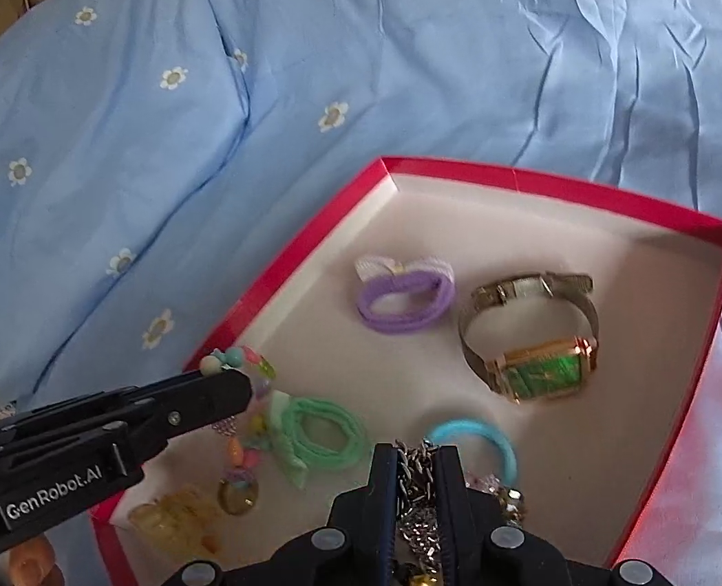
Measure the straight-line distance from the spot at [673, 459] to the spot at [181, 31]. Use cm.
83.2 centimeters
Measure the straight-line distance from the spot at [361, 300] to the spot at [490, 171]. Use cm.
9.8 centimeters
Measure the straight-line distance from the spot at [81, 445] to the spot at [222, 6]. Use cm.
75.0 centimeters
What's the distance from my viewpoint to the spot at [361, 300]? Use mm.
210 millimeters
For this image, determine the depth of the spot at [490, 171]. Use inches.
8.4 inches
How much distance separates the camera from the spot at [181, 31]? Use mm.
593 millimeters
